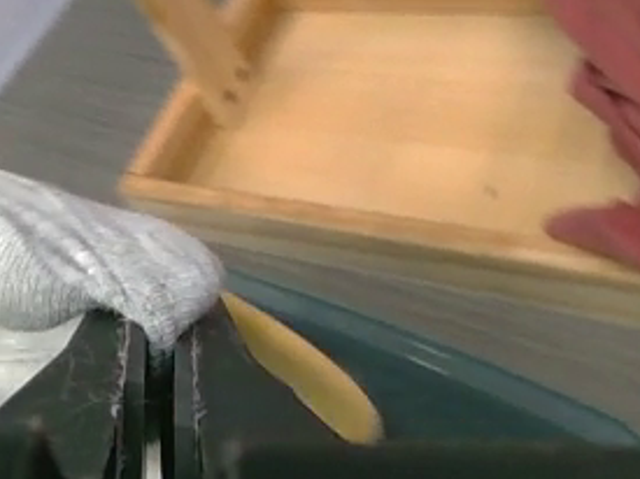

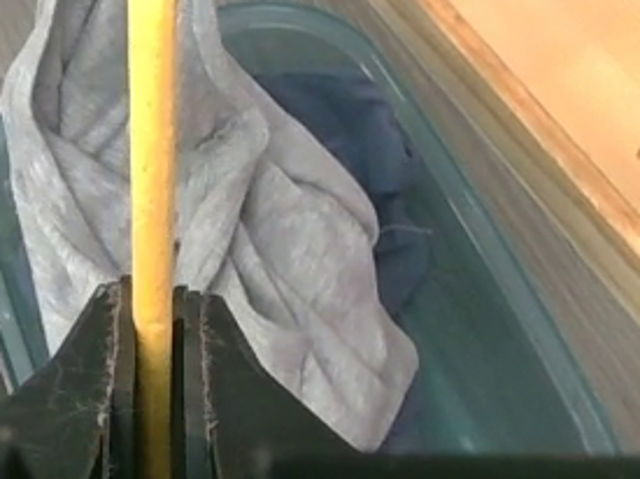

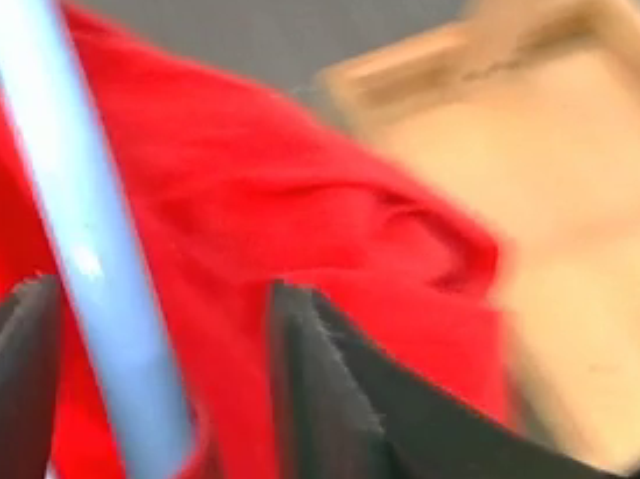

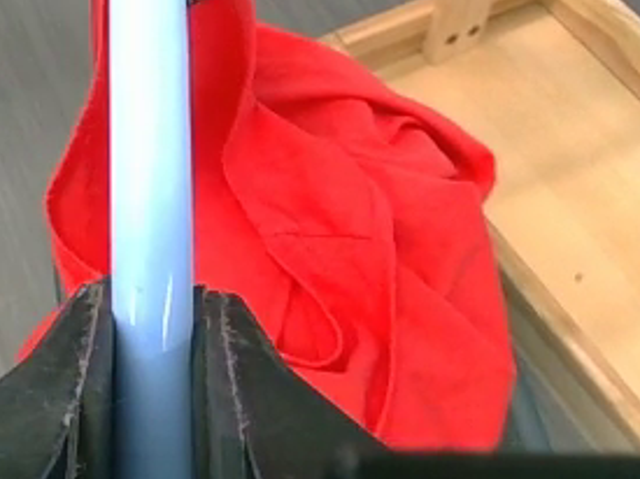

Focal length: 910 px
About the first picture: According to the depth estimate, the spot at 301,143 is 0.67 m from the camera.
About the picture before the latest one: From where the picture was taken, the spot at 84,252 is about 0.12 m away.
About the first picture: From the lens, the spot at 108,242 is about 0.13 m away.
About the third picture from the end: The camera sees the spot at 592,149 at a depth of 0.58 m.
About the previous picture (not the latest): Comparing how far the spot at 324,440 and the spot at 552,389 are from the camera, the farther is the spot at 552,389.
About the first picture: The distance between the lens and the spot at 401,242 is 0.54 m.
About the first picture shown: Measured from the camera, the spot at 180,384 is 0.10 m away.
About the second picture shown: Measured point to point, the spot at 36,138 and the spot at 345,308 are 0.16 m apart.
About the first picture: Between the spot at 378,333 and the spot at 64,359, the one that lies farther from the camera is the spot at 378,333.
